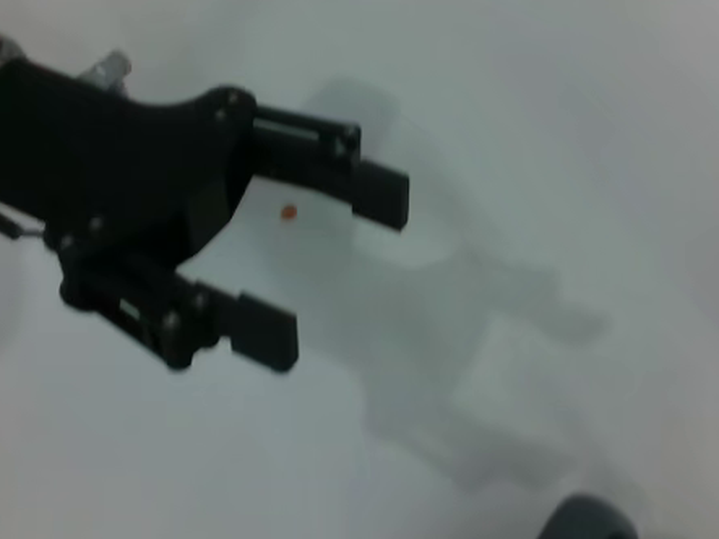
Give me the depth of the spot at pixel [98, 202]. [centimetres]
Approx. 26.4 cm
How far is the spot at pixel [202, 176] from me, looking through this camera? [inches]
Approx. 10.5 in
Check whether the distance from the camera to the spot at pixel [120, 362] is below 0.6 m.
Yes
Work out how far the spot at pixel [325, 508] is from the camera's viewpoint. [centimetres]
Approx. 38.1 cm
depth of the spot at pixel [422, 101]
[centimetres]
Approx. 48.0 cm
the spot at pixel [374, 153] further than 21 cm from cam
Yes
